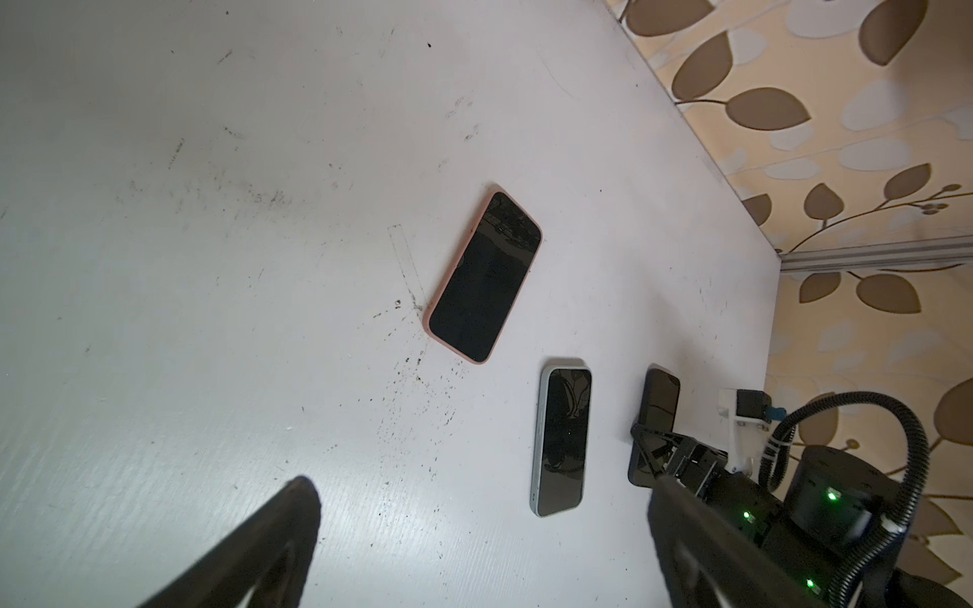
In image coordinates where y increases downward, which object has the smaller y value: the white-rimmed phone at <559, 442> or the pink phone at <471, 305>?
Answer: the pink phone
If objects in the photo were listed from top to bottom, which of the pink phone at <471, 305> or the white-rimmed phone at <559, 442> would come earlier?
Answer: the pink phone
